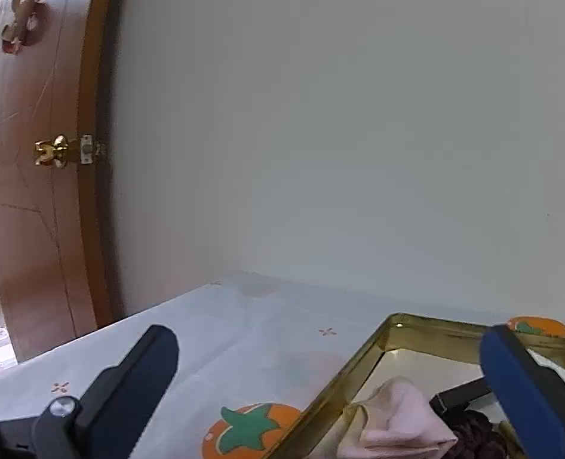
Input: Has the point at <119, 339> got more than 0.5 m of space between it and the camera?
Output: no
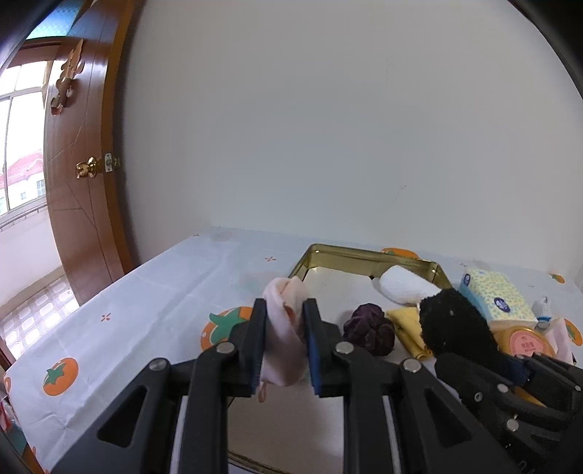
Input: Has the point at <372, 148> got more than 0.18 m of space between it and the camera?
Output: yes
